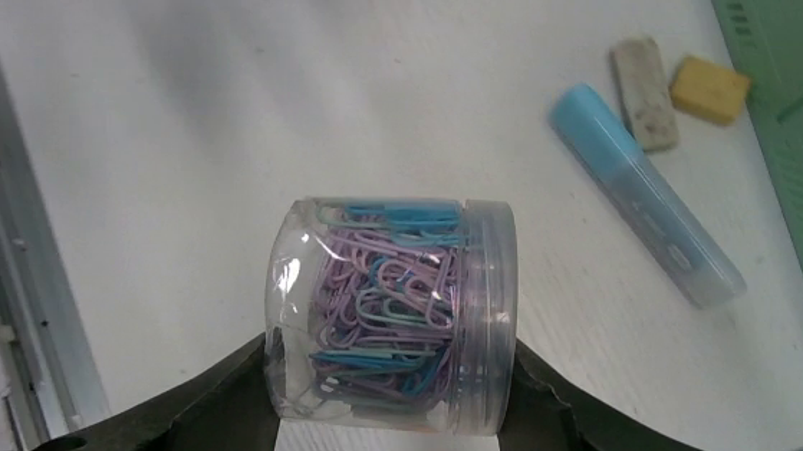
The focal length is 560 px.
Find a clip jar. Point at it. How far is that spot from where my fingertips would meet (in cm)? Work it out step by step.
Where the fingertips would meet: pixel (390, 346), depth ≈ 14.9 cm
Clip jar: pixel (392, 312), depth ≈ 11.4 cm
Forward = object depth - fingertip depth = 11.4 - 14.9 = -3.5 cm
Right of the fingertips ≈ 0.2 cm
Down from the fingertips ≈ -1.1 cm
Total distance = √(forward² + right² + down²) = √((-3.5)² + 0.2² + (-1.1)²) = 3.7 cm
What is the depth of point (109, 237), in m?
0.284
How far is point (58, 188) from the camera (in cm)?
29.0
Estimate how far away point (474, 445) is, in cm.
25.7
